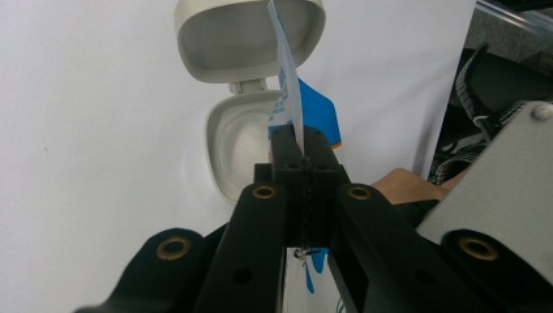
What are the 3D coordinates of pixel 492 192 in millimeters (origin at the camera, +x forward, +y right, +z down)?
(102, 78, 13)

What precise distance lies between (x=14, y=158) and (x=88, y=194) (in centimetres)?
7.3

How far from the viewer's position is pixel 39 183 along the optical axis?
258 millimetres

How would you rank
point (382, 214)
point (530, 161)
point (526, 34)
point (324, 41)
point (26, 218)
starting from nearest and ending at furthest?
point (382, 214) → point (530, 161) → point (26, 218) → point (324, 41) → point (526, 34)

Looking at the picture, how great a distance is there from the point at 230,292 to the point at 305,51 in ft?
0.499

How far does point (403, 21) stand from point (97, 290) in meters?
0.428

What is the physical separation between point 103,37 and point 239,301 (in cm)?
32.4

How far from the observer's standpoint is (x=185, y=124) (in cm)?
28.3

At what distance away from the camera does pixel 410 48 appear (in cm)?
33.0

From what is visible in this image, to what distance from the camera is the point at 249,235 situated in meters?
0.062

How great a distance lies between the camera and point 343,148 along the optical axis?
302mm

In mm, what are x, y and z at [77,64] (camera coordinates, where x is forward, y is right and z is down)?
(276, -196, -91)

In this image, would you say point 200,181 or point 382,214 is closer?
point 382,214

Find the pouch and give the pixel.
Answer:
[286,78]

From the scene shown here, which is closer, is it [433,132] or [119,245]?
[119,245]

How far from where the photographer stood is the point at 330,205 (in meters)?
0.086

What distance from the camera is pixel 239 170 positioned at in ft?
0.685

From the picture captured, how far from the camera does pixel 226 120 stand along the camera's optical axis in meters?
0.200
